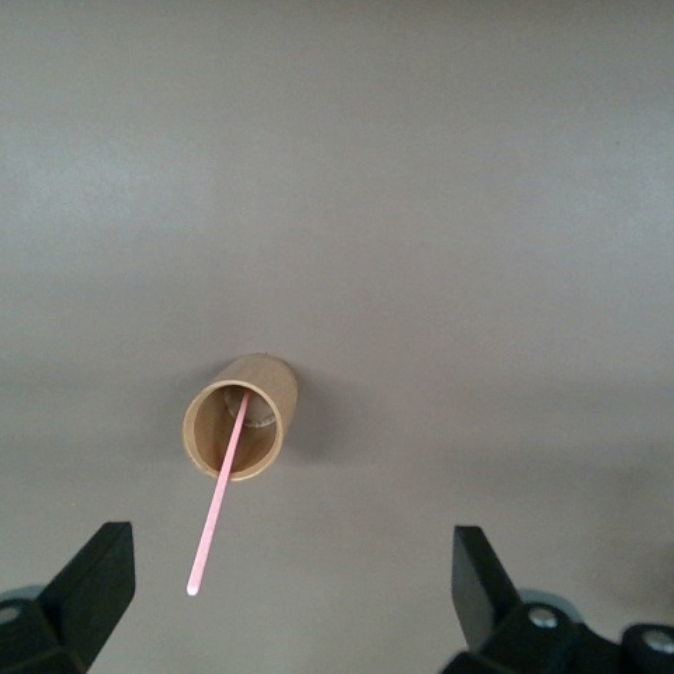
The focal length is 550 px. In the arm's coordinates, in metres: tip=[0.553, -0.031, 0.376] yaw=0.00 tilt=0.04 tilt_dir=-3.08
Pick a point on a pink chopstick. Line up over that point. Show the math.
Pink chopstick: at (201, 555)
Spot straight below the gripper: (335, 354)
Error right in the picture ~ -0.085 m
Error up in the picture ~ -0.106 m
Picture right, in the arm's axes = (cos(yaw), sin(yaw)) = (cos(0.00), sin(0.00)) = (1.000, 0.000)
Picture up, in the arm's axes = (-sin(yaw), cos(yaw)) = (0.000, 1.000)
Move = error right * picture right + error up * picture up = -0.085 * (1.000, 0.000) + (-0.106) * (0.000, 1.000) = (-0.085, -0.106) m
Target = tip + move = (0.553, -0.031) + (-0.085, -0.106) = (0.468, -0.137) m
Length of the move = sqrt((-0.085)**2 + (-0.106)**2) = 0.136 m
Lined up to begin with (within 0.02 m)? 0.136 >= 0.02, so no
